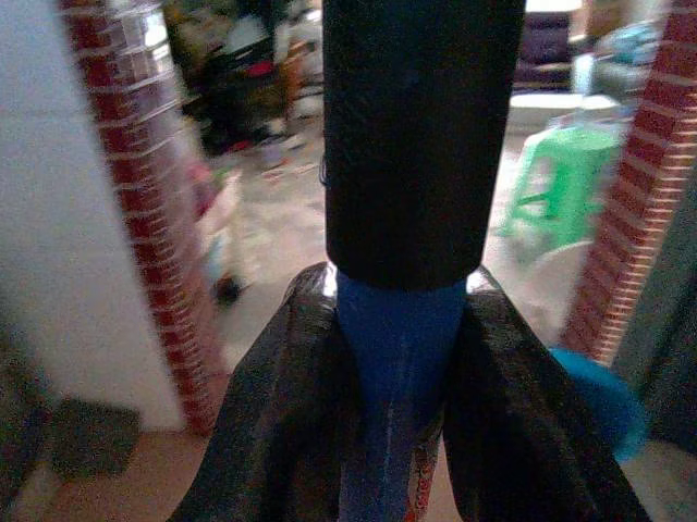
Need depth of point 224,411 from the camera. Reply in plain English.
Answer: It's roughly 6.2 centimetres from the lens.
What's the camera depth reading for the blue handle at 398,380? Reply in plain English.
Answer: 7.1 centimetres from the camera.
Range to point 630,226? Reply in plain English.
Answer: Estimated at 82.4 centimetres.
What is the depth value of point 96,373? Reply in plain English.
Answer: About 86.9 centimetres.
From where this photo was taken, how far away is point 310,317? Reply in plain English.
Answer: 6.9 centimetres from the camera.
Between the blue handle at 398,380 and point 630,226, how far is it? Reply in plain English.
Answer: The distance is about 91.6 centimetres.
